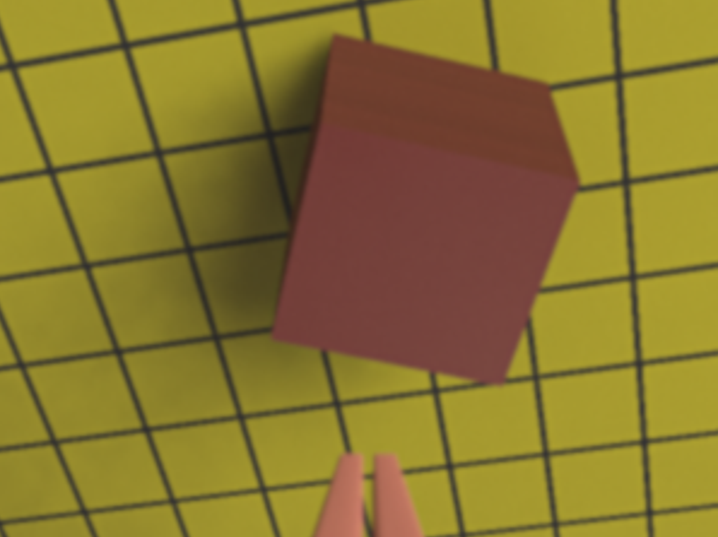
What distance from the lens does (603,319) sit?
0.668 feet

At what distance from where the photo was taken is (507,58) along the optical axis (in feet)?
0.584

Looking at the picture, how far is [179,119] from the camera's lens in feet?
0.606

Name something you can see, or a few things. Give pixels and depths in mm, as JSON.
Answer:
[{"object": "block", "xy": [422, 213], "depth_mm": 152}]

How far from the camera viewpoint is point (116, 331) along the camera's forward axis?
0.681 feet
